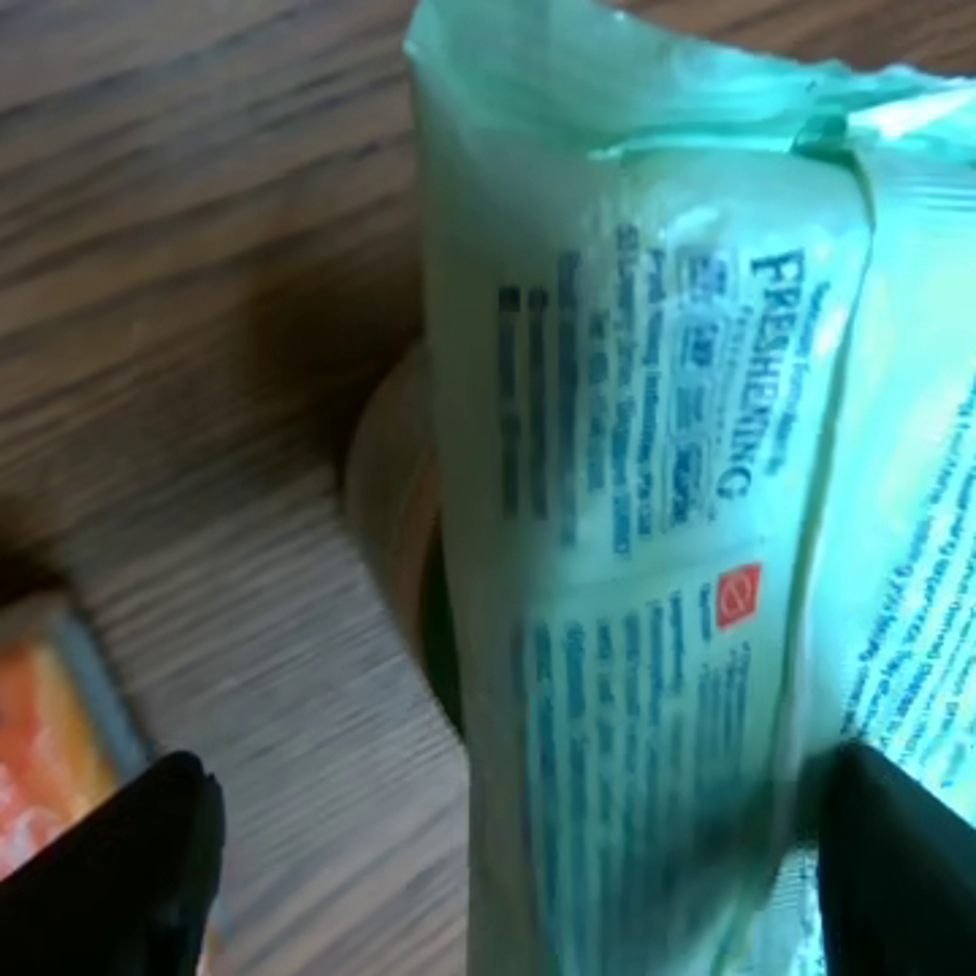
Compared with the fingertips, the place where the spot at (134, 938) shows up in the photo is lower.
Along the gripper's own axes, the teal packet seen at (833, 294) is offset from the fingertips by 0.03 m to the right, 0.06 m up and 0.01 m back.
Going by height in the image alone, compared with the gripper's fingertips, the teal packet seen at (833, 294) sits higher.
